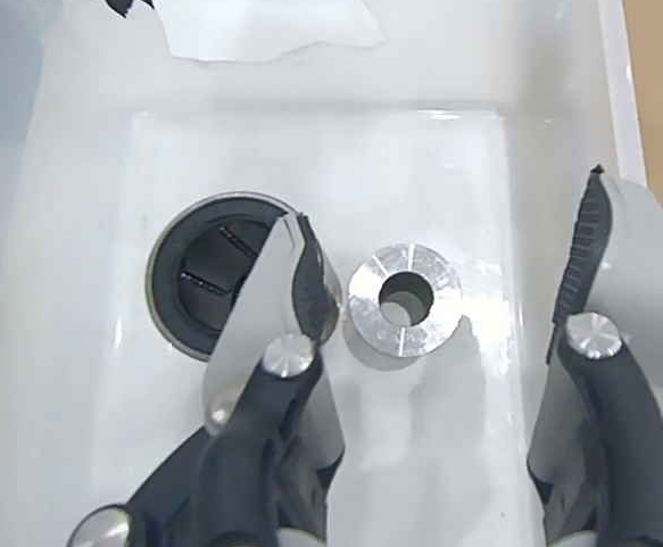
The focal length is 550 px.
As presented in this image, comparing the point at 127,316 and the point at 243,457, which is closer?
the point at 243,457

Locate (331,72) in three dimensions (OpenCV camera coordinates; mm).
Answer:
(-3, -84, 228)

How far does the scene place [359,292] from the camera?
188 millimetres

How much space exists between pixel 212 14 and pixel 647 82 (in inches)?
7.80

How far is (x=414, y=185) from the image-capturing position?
24.5 cm

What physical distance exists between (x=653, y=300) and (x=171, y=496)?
0.082 metres

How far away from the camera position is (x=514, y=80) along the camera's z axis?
0.220m

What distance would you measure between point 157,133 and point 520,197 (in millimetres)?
165

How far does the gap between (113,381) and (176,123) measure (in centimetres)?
11.2

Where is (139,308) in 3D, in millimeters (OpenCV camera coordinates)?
(-78, 14, 248)

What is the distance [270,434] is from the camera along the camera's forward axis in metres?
0.083

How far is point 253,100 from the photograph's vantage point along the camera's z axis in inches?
10.04

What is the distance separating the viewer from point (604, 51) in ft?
0.476

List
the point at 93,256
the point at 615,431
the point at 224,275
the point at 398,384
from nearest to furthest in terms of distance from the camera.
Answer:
the point at 615,431, the point at 224,275, the point at 398,384, the point at 93,256

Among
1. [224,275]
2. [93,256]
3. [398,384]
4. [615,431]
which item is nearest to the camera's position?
[615,431]

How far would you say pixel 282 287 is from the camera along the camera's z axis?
10.9 centimetres

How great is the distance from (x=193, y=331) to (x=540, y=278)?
0.133m

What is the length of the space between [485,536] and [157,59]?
229 mm

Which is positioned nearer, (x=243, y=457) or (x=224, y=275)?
(x=243, y=457)

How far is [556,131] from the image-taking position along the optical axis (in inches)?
7.51

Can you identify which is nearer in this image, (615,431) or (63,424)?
(615,431)

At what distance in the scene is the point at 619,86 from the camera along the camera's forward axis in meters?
0.142

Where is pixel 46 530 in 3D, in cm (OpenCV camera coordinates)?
(-10.6, 9.6, 23.7)
